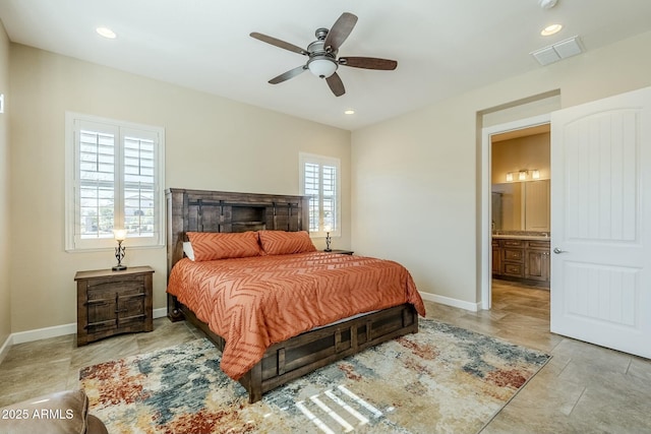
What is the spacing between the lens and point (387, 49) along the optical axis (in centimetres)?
314

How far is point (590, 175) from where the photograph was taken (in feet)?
10.2

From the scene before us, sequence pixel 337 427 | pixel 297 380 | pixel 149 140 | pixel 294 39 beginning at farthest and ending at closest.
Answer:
1. pixel 149 140
2. pixel 294 39
3. pixel 297 380
4. pixel 337 427

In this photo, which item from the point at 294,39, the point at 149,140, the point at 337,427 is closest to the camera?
the point at 337,427

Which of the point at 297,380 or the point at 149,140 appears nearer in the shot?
the point at 297,380

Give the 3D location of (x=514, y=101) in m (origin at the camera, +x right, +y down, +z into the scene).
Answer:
(2.35, -1.44, 3.80)

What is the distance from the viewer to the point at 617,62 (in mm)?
3031

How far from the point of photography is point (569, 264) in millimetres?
3248

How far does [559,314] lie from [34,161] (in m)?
5.79

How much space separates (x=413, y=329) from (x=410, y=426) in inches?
60.0

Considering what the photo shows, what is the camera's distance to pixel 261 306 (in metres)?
2.19

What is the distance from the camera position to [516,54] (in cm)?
322

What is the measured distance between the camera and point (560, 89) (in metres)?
3.41

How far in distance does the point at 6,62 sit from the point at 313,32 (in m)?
2.96

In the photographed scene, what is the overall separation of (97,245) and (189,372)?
1.98 metres

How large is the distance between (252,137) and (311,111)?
1.06m

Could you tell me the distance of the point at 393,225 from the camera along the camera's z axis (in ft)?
17.3

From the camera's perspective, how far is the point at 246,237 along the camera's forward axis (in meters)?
4.04

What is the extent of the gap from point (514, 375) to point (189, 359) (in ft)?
9.04

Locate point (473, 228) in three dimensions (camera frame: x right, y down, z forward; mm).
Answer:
(2037, 154, 4195)

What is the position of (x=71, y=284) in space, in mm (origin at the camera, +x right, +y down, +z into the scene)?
(-2790, 738, 3352)

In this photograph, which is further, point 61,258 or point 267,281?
point 61,258

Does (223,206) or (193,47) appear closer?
(193,47)
